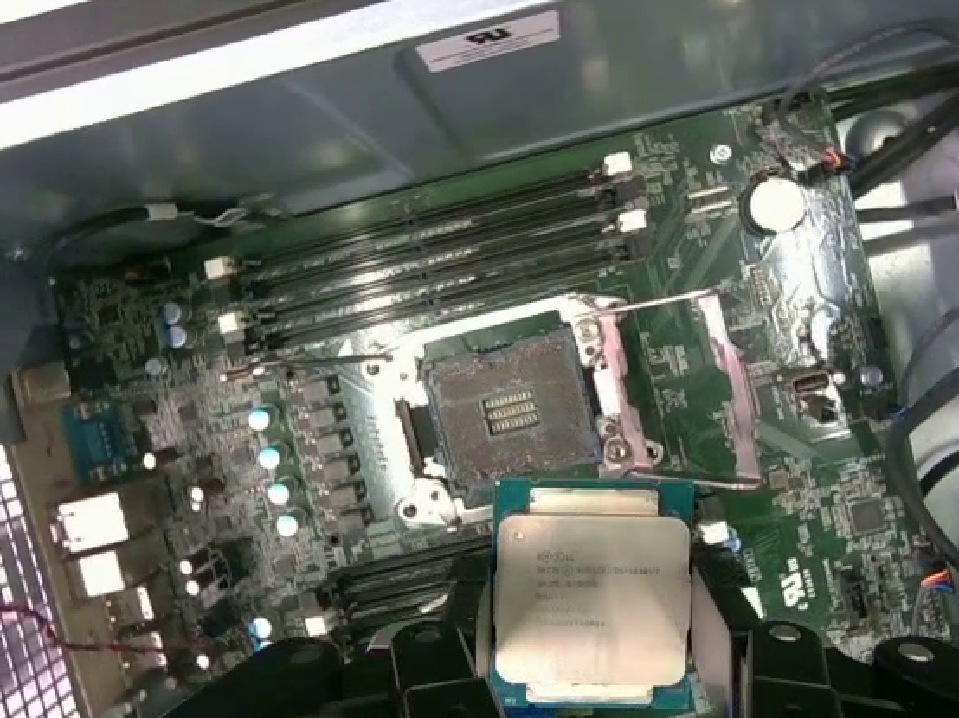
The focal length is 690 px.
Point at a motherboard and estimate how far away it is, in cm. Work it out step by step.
Position in the image: (805, 493)
Edge pixels: (60, 518), (889, 366)
Span in pixels = √((889 − 60)² + (518 − 366)²) = 843 px
Real span ≈ 30.4 cm
Depth = focal length × real span / span in pixels = 690 × 30.4 / 843 = 24.9 cm
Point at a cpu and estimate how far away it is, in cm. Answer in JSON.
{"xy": [589, 613], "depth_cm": 14.6}
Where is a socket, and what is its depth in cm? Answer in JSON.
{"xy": [511, 417], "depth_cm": 25.7}
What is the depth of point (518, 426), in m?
0.257
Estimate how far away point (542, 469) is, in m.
0.253
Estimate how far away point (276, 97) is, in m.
0.147
